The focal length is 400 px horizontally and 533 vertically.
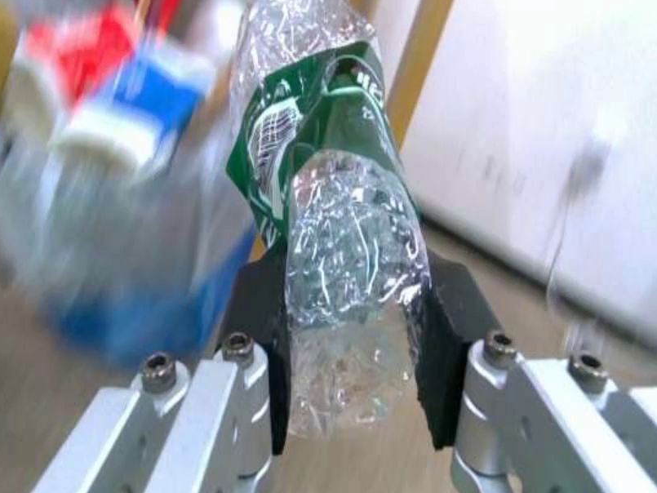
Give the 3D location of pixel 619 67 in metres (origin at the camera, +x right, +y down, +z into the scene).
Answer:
(0.654, -0.302, 0.919)

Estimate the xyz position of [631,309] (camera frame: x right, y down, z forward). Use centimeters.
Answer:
(78.4, 12.4, 104.3)

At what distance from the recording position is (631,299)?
1037mm

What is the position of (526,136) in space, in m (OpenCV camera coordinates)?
(0.478, -0.200, 0.978)

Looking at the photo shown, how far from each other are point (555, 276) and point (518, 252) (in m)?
0.107

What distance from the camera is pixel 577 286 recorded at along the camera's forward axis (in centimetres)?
104.9

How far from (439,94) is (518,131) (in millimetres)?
202

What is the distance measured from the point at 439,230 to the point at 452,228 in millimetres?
33

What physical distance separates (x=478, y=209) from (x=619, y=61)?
377 millimetres

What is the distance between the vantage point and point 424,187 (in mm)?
1044

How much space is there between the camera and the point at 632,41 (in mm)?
903

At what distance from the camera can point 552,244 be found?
1.029 metres

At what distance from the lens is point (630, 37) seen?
903mm

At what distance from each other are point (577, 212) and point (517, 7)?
396 mm

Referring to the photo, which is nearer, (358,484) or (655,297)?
(358,484)

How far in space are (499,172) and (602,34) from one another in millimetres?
298

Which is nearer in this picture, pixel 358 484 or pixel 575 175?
pixel 358 484

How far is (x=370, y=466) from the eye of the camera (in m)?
0.507

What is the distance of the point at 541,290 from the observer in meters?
1.061

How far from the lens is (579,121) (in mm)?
955
